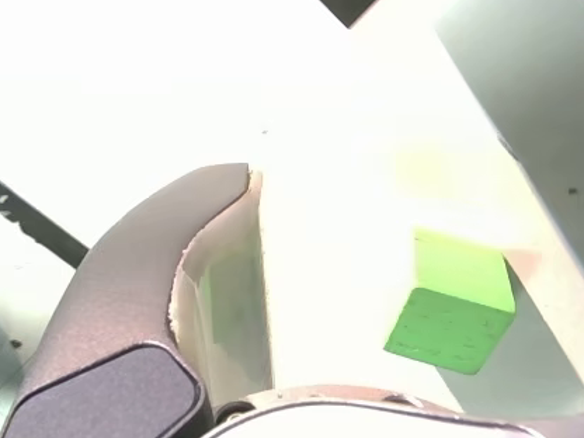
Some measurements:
<question>distance camera the green cube located at (455, 305)
(Unit: inches)</question>
<answer>8.0 inches</answer>
<question>Would you say the spot at (32, 103) sits under 5 inches away from the camera?</question>
<answer>no</answer>
<question>The spot at (280, 145): less than 20 inches from camera?</question>
<answer>yes</answer>
